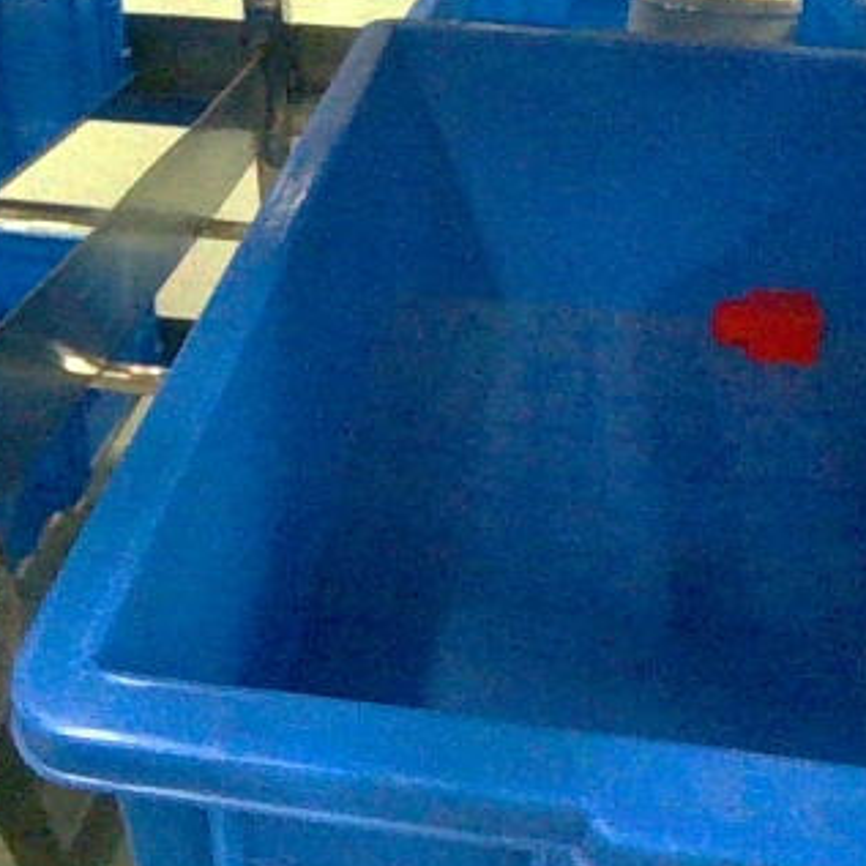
1. Jaw opening for the red block, in centimetres? Just the number.
4.3
2. Tell me the actual length of the red block. Measure in centimetres. Just the number.
6.2
